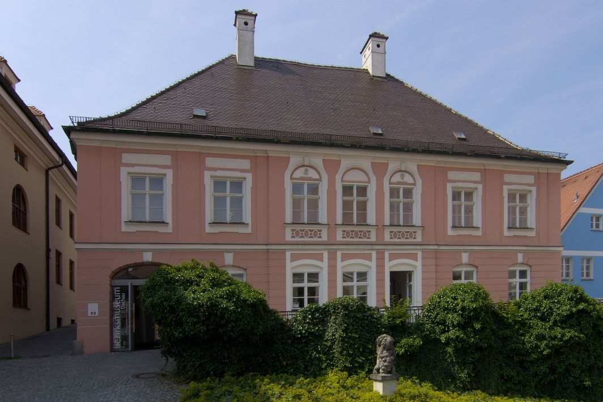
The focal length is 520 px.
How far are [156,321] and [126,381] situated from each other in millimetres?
1495

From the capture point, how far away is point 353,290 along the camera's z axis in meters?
18.0

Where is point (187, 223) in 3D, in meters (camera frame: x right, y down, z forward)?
(-3.63, 0.72, 16.69)

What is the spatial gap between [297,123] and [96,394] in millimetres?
11211

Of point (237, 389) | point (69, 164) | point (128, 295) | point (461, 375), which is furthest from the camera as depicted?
point (69, 164)

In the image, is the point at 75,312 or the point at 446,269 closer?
the point at 446,269

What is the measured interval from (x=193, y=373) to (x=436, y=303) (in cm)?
637

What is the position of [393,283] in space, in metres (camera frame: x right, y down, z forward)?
(3.49, 3.15, 19.94)

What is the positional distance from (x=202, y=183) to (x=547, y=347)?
36.3ft

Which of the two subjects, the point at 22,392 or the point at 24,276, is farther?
the point at 24,276

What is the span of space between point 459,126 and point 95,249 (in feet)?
47.3

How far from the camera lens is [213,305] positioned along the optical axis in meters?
11.3

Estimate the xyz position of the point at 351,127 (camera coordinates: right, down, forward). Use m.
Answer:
(1.81, -2.67, 19.12)

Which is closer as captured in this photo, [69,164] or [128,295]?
[128,295]

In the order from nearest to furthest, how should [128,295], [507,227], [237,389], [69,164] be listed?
[237,389] → [128,295] → [507,227] → [69,164]

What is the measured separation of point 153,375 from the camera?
12227 mm

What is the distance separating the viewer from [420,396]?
1122 cm

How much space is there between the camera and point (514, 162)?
19.7 m

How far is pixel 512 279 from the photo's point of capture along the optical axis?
19.7m

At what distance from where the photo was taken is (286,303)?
17.3m

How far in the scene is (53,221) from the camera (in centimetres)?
2398

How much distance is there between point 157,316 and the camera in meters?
11.5

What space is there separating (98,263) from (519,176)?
1539 cm
